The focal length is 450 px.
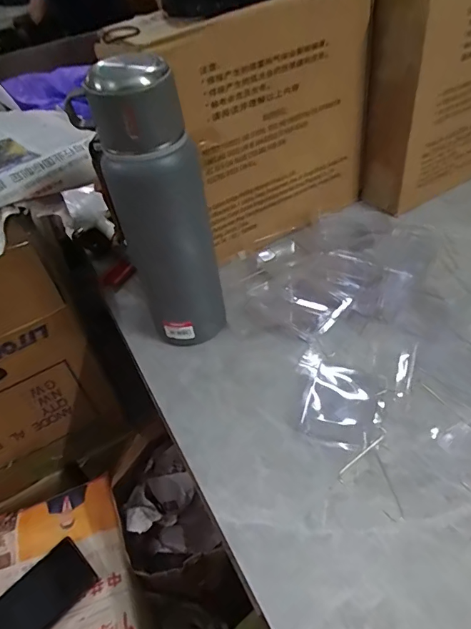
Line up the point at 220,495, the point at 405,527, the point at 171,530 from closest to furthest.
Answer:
the point at 405,527 < the point at 220,495 < the point at 171,530

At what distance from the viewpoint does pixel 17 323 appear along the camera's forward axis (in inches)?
21.88

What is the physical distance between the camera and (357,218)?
583mm

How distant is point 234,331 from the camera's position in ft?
1.65

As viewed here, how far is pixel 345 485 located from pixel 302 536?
0.05 m

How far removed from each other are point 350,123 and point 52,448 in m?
0.67

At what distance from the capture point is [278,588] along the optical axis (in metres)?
0.32

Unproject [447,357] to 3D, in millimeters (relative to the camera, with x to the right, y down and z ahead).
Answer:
(210, 42, 441)

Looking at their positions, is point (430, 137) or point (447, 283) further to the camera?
point (430, 137)

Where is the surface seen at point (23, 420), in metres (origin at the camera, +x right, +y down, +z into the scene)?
(-0.317, 0.158, 0.667)

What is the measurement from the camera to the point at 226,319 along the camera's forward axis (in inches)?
20.10

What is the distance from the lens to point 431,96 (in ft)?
1.73

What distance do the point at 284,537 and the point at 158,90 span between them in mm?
354

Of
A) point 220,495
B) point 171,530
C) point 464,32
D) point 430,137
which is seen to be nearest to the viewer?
point 220,495

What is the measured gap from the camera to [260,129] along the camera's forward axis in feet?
1.67

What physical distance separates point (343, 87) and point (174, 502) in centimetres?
63.4

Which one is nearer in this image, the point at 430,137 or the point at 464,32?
the point at 464,32

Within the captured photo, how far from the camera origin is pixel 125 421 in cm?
90.9

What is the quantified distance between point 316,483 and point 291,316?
182 millimetres

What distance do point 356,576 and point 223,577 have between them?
414 millimetres

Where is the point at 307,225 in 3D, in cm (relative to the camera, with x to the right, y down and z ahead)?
(10.0, -12.3, 61.9)

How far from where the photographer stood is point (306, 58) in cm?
49.1

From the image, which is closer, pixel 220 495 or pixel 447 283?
pixel 220 495
